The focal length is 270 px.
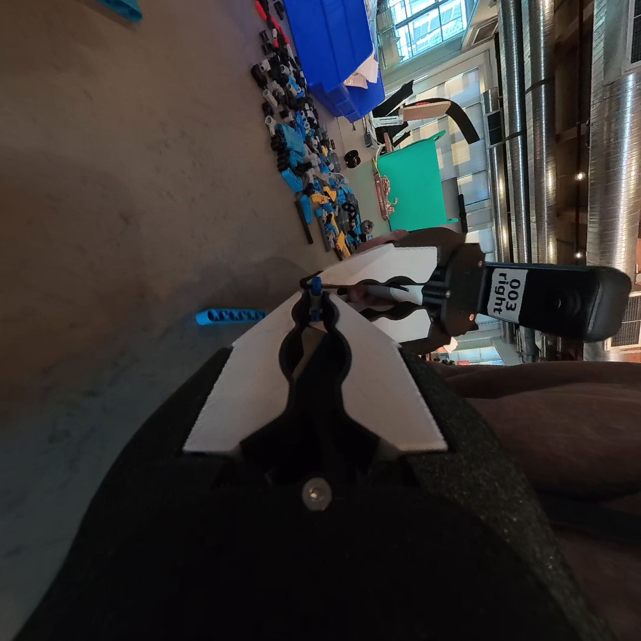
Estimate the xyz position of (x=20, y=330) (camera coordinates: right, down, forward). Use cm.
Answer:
(-8.9, 0.3, 8.0)

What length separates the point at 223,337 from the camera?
15.7 cm

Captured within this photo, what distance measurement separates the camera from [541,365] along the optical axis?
321 millimetres

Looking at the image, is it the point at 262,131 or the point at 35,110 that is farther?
the point at 262,131

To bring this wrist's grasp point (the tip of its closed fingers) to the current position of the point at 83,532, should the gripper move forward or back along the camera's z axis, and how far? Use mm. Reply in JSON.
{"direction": "back", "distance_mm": 102}

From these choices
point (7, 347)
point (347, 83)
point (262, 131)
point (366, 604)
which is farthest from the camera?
point (347, 83)

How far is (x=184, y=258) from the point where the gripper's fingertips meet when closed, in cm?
7.4

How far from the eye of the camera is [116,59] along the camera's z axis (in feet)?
0.405

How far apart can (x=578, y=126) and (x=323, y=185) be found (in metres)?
5.021

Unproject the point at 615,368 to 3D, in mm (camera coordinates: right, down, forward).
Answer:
(317, 51, 289)

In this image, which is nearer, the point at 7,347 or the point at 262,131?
the point at 7,347

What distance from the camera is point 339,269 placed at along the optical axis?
0.510 feet

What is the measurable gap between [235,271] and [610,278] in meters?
0.217

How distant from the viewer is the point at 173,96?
0.500 feet

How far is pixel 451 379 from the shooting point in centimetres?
34.9

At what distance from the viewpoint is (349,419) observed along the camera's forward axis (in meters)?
0.071

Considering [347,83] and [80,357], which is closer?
[80,357]

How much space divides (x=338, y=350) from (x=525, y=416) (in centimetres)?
24.5

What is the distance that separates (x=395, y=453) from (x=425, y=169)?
1446 mm

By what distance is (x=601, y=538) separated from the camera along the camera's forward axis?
17.7 cm

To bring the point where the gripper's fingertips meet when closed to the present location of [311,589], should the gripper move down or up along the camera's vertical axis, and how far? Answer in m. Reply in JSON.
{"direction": "down", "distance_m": 0.055}

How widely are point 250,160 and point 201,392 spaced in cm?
20.7

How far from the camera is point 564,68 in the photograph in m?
3.622

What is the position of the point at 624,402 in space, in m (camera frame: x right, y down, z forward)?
(0.267, 0.072, 0.236)

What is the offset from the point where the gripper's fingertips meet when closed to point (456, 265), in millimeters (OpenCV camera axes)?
(101, -26, 47)

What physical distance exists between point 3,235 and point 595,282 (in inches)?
10.11

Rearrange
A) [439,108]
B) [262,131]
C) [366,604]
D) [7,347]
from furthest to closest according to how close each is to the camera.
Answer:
[439,108]
[262,131]
[7,347]
[366,604]
